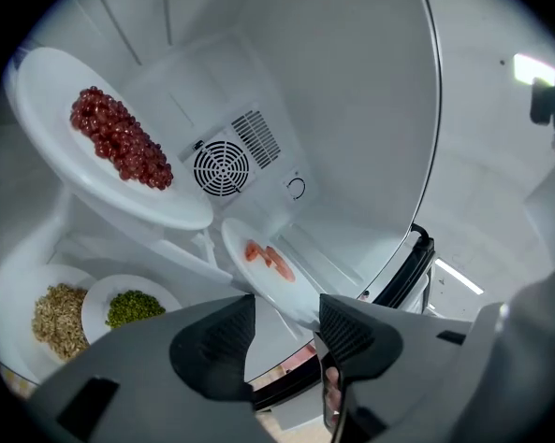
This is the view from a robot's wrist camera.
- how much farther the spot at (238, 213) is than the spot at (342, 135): 10 cm
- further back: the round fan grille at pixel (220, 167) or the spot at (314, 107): the round fan grille at pixel (220, 167)
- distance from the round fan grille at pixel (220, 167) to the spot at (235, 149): 4 cm
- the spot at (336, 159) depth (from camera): 20 cm
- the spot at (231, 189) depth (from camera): 22 cm
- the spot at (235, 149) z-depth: 19 cm
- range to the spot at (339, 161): 19 cm
